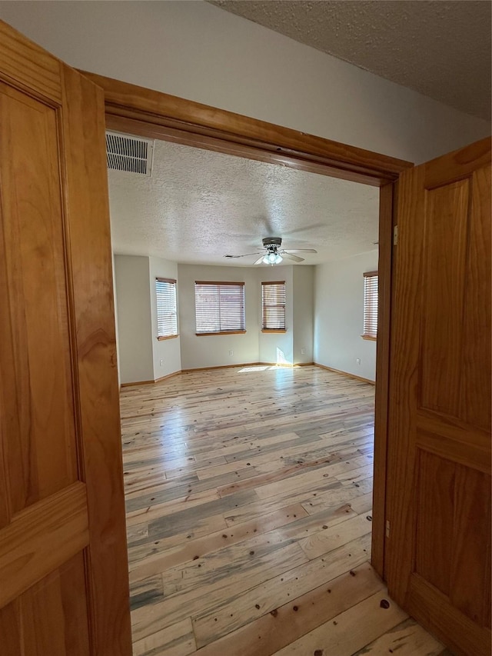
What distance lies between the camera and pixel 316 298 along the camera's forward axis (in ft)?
20.7

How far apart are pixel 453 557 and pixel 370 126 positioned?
1.86 m

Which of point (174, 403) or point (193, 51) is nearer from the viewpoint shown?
point (193, 51)

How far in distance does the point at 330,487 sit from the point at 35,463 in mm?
2210

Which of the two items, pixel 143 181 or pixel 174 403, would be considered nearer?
pixel 143 181

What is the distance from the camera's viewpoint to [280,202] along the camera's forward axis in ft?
7.78

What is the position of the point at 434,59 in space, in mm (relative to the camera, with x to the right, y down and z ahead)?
(755, -1073, 1035)

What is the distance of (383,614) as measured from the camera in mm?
1262

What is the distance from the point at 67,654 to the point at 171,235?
3538mm

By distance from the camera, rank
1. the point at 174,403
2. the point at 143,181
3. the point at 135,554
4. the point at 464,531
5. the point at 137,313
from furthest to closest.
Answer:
1. the point at 137,313
2. the point at 174,403
3. the point at 143,181
4. the point at 135,554
5. the point at 464,531

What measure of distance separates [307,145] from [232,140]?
11.6 inches

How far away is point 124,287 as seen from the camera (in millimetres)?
4812

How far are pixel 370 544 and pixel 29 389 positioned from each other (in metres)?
2.05

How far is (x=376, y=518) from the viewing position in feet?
4.69

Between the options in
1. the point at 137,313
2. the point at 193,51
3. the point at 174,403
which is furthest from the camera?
the point at 137,313

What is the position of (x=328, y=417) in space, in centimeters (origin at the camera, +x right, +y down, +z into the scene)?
(113, 123, 353)

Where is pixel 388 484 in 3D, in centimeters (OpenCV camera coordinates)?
(73, 81, 133)

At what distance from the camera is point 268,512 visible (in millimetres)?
1923

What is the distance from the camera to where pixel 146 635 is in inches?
47.5

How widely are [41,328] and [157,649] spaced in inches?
60.0

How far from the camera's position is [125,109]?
790mm

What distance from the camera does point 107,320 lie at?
0.76m

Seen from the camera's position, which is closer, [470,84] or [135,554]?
[470,84]
